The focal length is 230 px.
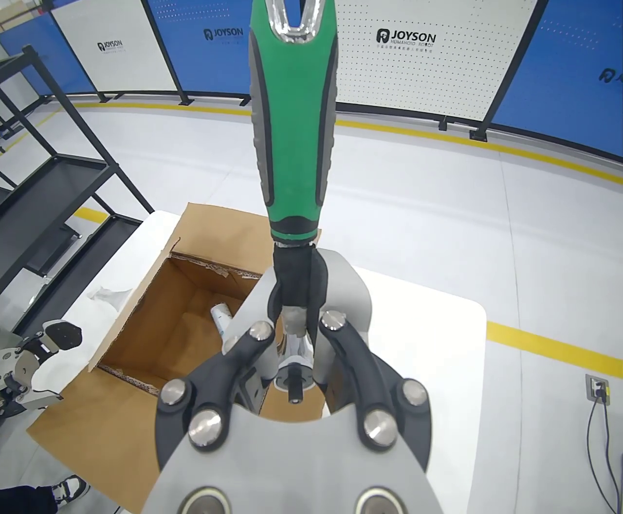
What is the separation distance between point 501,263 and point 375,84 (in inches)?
65.70

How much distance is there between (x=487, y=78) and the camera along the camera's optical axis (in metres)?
1.58

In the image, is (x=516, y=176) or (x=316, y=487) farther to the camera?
(x=516, y=176)

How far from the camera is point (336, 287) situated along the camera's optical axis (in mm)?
91

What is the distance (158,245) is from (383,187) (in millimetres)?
1408

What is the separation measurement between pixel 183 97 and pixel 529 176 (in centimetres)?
320.5

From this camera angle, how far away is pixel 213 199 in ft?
5.31

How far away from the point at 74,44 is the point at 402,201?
381.5cm

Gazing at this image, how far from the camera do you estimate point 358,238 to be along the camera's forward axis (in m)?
1.39

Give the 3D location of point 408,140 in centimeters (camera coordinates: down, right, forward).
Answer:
(-93.6, 83.3, 187.9)

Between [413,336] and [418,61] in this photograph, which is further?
[418,61]

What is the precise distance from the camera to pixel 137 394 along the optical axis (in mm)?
327

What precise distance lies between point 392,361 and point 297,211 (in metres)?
0.48

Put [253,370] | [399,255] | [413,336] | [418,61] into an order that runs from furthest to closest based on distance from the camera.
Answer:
[418,61], [399,255], [413,336], [253,370]

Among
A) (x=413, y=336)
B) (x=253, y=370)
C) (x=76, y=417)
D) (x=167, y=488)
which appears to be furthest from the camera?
(x=413, y=336)

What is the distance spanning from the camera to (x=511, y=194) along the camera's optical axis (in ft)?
4.92

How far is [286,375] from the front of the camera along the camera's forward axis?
11.4cm

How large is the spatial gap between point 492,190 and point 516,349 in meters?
1.06

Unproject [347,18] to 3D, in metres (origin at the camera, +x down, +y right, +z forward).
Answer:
(-1.690, 0.295, 1.554)

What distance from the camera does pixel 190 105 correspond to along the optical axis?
93.75 inches

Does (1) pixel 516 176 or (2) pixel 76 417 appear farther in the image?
(1) pixel 516 176

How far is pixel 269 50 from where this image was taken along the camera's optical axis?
0.196ft

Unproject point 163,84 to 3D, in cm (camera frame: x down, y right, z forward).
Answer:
(-182.3, -152.5, 237.2)
